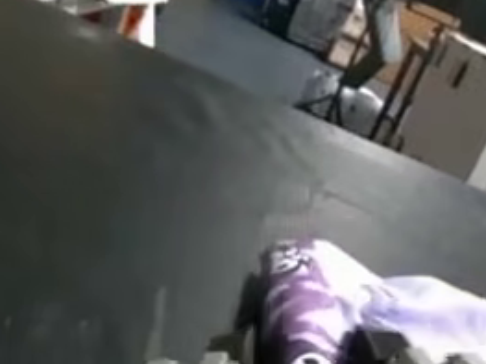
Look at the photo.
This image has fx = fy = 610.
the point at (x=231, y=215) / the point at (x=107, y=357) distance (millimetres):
146
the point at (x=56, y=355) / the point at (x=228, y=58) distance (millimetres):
4219
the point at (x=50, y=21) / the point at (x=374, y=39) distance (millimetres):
3371
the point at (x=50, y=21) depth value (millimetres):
549
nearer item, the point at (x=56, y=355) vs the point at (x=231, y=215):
point at (x=56, y=355)
